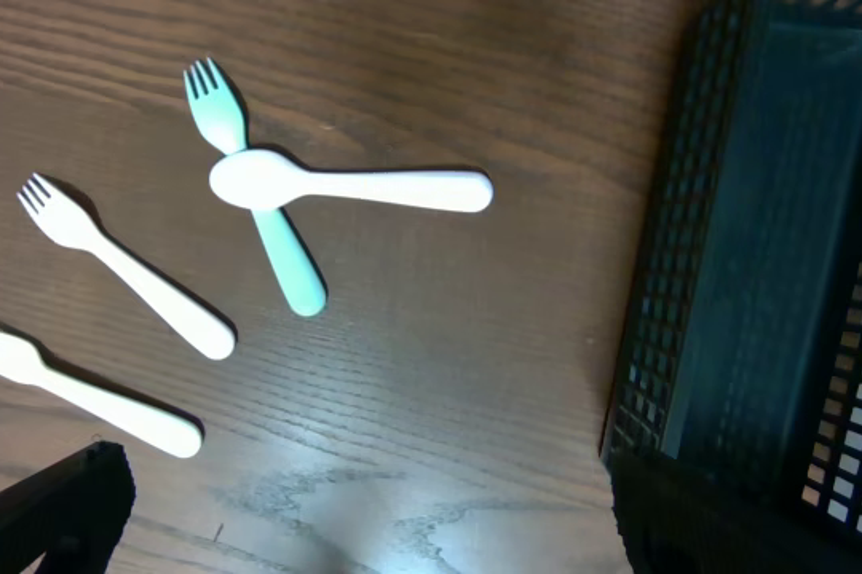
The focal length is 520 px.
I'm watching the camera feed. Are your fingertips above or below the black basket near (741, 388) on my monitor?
Below.
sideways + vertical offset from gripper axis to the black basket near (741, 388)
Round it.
Right 21 cm, then down 10 cm.
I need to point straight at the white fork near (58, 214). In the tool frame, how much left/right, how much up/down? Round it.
Left 18 cm, then down 2 cm.
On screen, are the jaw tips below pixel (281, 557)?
No.
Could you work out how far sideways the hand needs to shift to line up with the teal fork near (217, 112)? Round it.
Left 8 cm.
